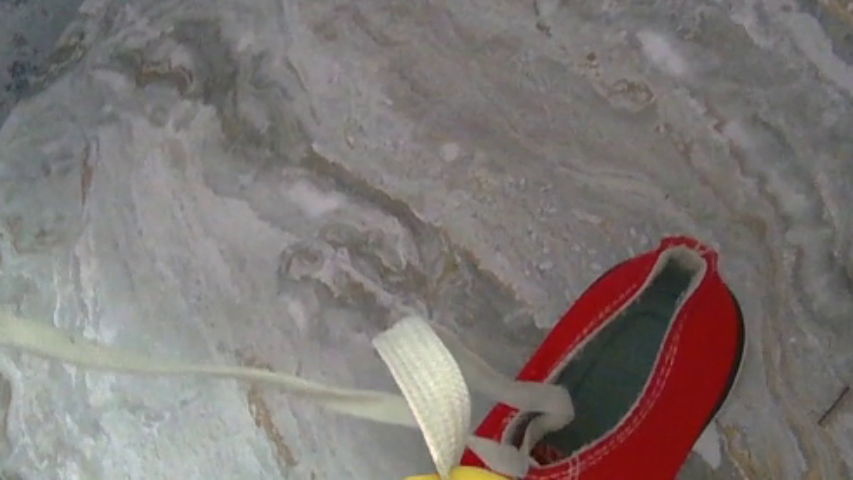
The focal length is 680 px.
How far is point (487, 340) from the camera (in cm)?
31.3
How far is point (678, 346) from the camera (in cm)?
22.5
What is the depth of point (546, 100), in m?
0.34
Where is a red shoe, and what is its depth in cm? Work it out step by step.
Position in the image: (647, 350)
Edge pixels: (554, 329), (709, 421)
Apparent size = sqrt((709 - 554)**2 + (421 - 329)**2) = 180 px
Physical size ~ 6.3 cm
Depth = focal length * physical size / apparent size = 680 * 6.3 / 180 = 23.8 cm
